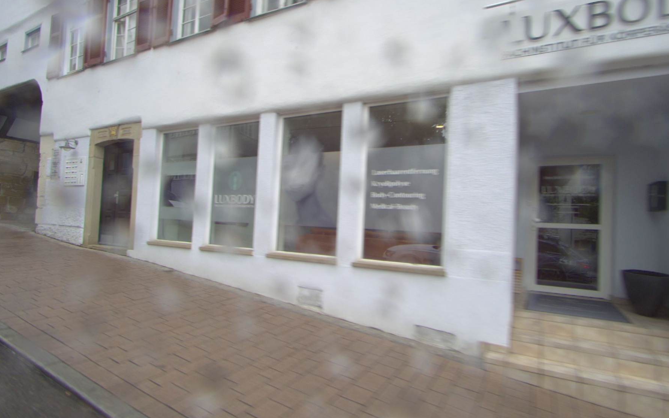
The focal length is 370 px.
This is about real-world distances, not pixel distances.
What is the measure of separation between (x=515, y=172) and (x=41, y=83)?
10.9m

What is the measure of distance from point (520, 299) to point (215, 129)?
5413 mm

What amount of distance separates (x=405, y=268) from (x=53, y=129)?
29.4 feet

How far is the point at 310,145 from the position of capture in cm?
813

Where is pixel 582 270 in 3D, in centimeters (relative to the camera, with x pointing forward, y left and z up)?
(942, -620, -149)

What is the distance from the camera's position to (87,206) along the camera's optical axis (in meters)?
7.93

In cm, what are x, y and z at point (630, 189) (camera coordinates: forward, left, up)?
(514, -402, 26)

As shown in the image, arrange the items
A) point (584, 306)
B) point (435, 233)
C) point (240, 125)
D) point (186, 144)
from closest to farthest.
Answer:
point (435, 233), point (584, 306), point (240, 125), point (186, 144)

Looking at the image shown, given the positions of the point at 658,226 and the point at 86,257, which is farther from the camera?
the point at 86,257

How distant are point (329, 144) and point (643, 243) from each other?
5442 millimetres

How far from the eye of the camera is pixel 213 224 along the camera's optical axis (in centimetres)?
630

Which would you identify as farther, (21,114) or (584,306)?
(21,114)

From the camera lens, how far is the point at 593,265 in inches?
359

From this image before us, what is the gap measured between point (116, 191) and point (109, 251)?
1.27 meters

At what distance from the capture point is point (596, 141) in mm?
5367

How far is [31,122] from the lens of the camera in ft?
40.8

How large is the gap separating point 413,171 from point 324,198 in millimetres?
1305

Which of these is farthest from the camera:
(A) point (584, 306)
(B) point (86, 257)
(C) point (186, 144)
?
(C) point (186, 144)

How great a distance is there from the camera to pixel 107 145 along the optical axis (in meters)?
7.96

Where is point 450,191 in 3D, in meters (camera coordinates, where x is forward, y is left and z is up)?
(4.35, -1.34, 0.19)

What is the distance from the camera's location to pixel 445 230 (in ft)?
14.3

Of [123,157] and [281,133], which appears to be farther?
[123,157]

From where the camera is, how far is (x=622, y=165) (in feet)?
17.1
